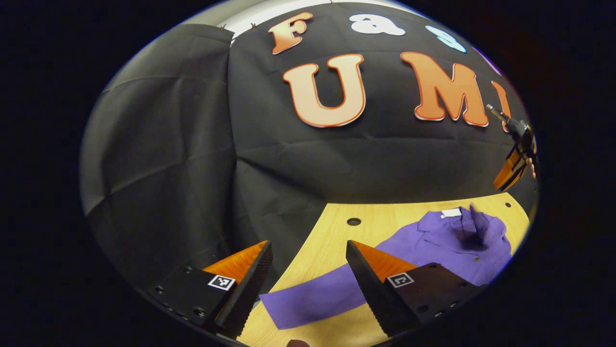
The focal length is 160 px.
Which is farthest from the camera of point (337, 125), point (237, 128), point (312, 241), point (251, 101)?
point (237, 128)

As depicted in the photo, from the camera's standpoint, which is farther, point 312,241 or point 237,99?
point 237,99

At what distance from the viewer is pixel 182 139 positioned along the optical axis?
17.54 inches

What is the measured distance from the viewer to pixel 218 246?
555 mm

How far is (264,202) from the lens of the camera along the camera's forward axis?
2.620ft

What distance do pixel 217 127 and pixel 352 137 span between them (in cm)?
61.3

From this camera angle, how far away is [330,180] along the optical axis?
693mm

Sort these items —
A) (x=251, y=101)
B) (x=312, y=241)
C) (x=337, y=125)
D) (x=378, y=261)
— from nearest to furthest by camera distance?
(x=378, y=261), (x=312, y=241), (x=337, y=125), (x=251, y=101)

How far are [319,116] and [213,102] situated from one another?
20.33 inches

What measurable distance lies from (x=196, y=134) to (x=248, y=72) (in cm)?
44.5

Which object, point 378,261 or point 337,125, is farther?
point 337,125

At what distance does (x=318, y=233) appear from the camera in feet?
1.717

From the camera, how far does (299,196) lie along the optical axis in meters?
0.802

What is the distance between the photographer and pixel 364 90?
44.5 cm

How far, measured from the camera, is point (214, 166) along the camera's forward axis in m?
0.610

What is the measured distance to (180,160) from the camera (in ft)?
1.462

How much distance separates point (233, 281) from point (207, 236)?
629 mm

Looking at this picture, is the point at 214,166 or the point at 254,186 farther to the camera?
the point at 254,186

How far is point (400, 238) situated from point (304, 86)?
2.412 ft

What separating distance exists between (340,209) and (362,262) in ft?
1.954

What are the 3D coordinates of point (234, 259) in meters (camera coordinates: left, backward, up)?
(0.062, -0.104, -0.080)

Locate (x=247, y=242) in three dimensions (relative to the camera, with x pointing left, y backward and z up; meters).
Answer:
(0.338, -0.756, -0.424)

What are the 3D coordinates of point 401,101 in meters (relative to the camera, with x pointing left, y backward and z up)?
(-0.334, -0.407, 0.300)
